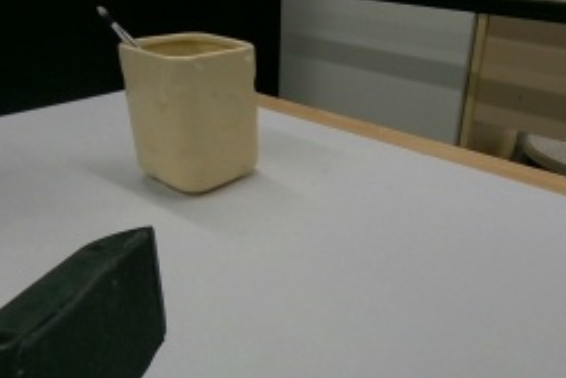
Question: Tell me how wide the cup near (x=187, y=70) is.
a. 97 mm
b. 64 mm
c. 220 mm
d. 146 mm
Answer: a

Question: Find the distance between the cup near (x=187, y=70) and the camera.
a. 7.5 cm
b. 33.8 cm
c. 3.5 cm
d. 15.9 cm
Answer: b

